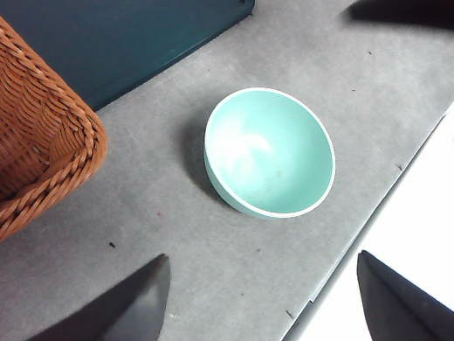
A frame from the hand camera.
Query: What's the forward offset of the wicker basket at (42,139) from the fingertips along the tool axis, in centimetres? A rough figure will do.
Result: 18 centimeters
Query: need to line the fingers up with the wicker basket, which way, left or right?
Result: left
